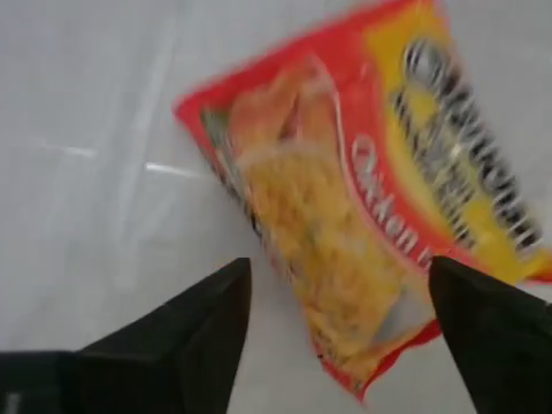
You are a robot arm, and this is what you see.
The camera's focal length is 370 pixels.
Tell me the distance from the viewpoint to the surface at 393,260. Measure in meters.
0.145 m, roughly.
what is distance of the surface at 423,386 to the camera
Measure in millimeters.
Depth: 188 mm.
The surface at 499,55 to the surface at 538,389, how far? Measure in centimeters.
Estimated: 19.6 cm.
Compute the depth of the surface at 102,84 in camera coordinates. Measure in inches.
It's roughly 6.6 in from the lens.
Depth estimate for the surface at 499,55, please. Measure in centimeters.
That's 19.6 cm.
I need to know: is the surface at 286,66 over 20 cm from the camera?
No
